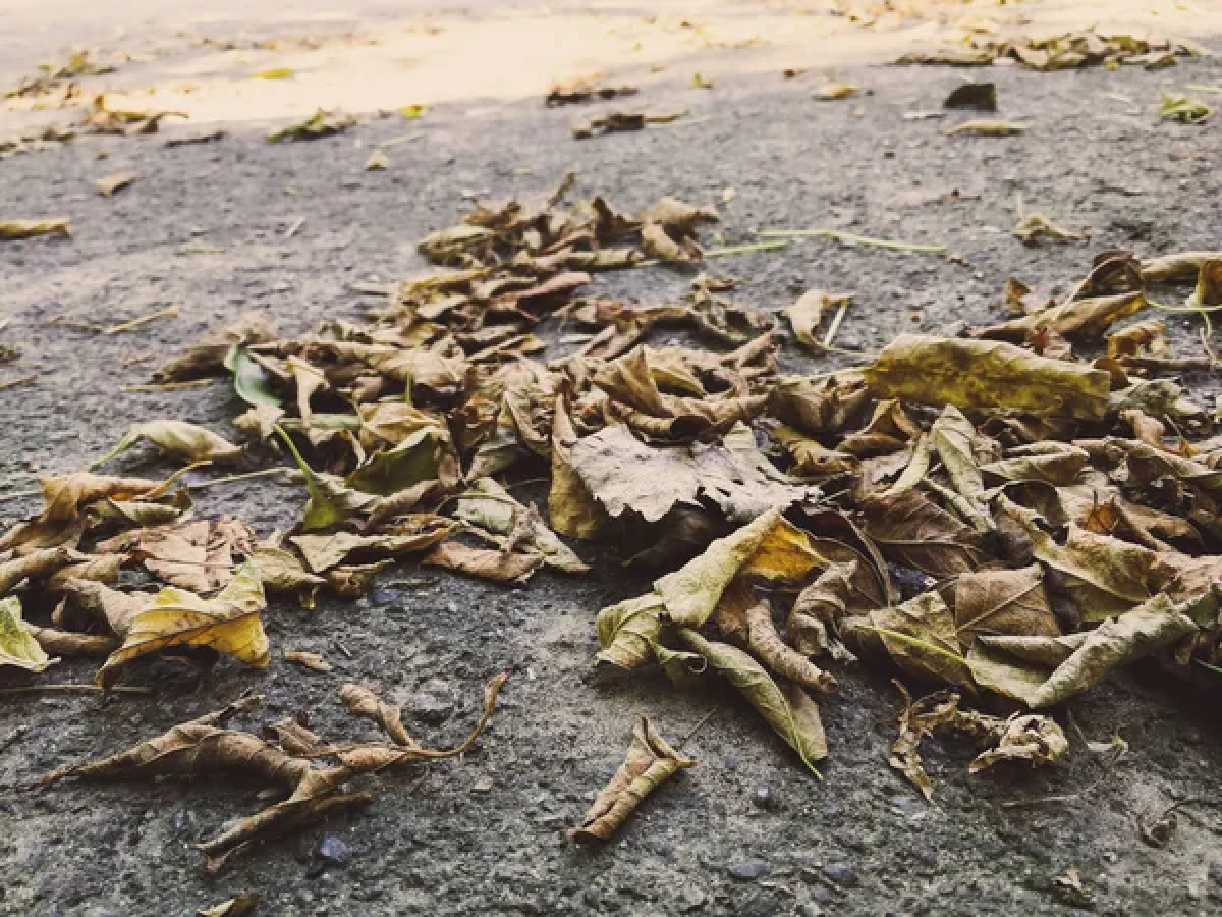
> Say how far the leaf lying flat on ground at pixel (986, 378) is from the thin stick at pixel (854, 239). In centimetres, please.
The actual distance between the leaf lying flat on ground at pixel (986, 378) and the thin stick at pixel (854, 239) is close to 22.9 centimetres.
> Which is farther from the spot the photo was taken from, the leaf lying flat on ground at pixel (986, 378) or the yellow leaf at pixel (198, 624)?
Comparing the leaf lying flat on ground at pixel (986, 378) with the yellow leaf at pixel (198, 624), the object at greater depth is the leaf lying flat on ground.
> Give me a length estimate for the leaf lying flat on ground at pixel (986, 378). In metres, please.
A ruler laid along the leaf lying flat on ground at pixel (986, 378) would read about 0.087 metres.
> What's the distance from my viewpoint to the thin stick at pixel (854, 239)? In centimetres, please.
The thin stick at pixel (854, 239) lies at roughly 79.6 centimetres from the camera.
